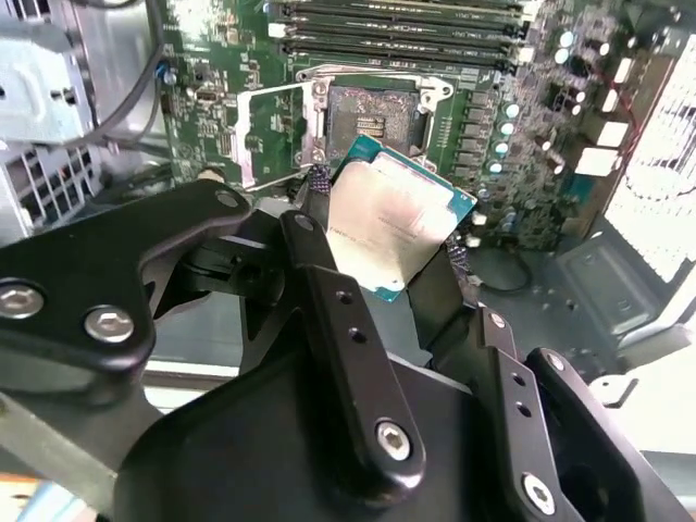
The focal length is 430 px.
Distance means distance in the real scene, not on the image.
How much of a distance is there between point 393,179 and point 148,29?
0.778 ft

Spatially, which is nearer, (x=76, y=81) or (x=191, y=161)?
(x=76, y=81)

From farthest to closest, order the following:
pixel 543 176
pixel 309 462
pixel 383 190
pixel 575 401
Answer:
pixel 543 176, pixel 383 190, pixel 575 401, pixel 309 462

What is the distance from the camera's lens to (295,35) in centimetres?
26.2

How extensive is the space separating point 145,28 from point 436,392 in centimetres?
30.0

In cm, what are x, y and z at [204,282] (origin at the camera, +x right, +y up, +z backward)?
(-3.3, -0.6, -10.2)

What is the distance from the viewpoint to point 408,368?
88 millimetres

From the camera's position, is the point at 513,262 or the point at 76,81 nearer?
the point at 76,81

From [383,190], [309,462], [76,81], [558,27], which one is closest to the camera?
[309,462]

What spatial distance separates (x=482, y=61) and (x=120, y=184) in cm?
27.7

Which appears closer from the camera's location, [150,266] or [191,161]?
[150,266]

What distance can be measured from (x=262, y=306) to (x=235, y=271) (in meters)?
0.013

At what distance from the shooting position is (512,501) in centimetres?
6.3

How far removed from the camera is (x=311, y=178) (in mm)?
137

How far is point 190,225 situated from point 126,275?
0.021m

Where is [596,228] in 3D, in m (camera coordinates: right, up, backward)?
(0.174, 0.021, -0.297)

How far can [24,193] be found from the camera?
25.6 cm

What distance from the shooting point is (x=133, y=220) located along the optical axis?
82 millimetres

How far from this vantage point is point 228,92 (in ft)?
0.942

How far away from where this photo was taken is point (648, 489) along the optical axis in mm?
81

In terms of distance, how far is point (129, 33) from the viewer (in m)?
0.280

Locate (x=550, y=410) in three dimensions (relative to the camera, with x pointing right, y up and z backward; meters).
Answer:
(0.049, -0.036, -0.102)

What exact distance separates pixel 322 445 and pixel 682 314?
0.757 ft
